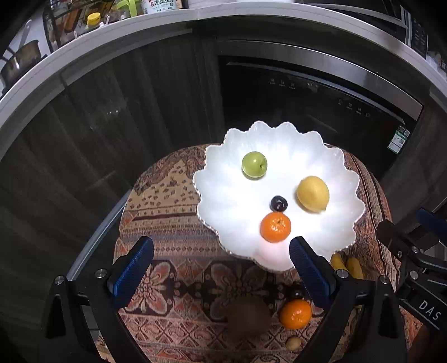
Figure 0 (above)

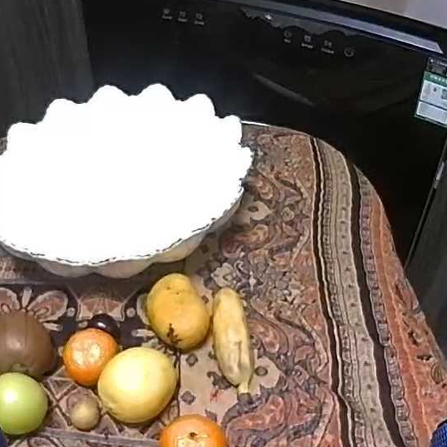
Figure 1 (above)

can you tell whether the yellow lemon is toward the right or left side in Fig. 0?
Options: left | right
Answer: right
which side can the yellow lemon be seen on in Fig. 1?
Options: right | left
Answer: left
